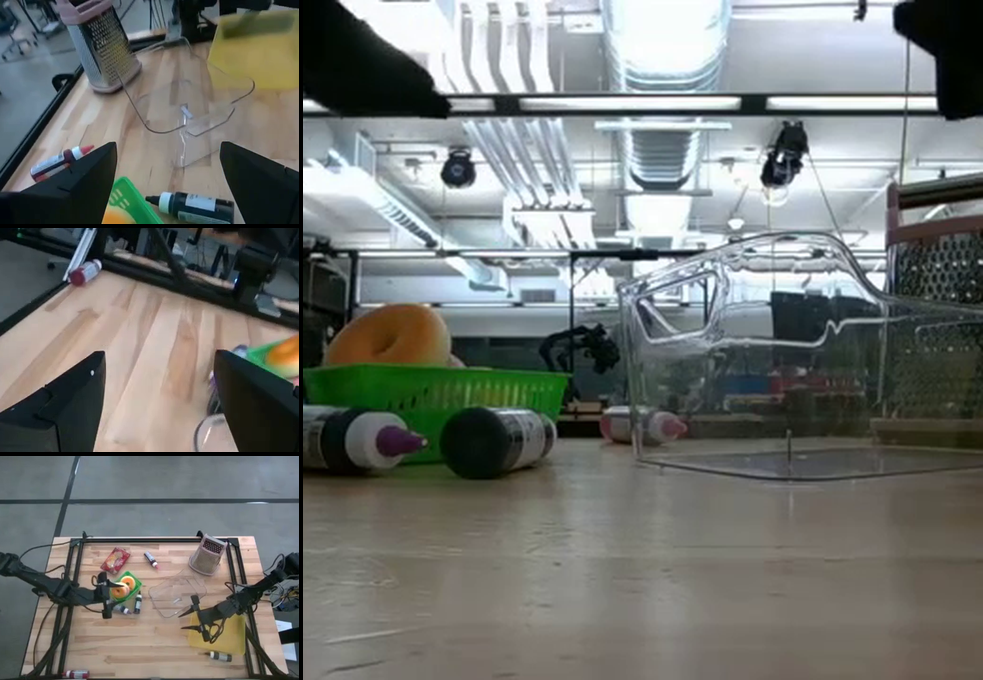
> how much do we shift the wrist sideways to center the fingers on the basket at (x=259, y=355)
Answer in cm.
16.0 to the right
> Distance from the jaw tips to the basket at (x=259, y=355) along the approach axis, in cm?
26.0
